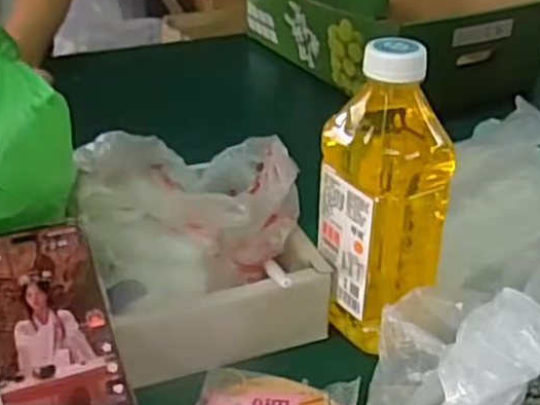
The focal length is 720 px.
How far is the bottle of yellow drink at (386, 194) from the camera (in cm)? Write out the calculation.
Edges: (384, 36), (374, 354)
True size ≈ 22.7 cm
Size in the image = √((384 - 374)² + (354 - 36)²) = 318 px
Depth = focal length · true size / size in the image = 720 · 22.7 / 318 = 51.4 cm
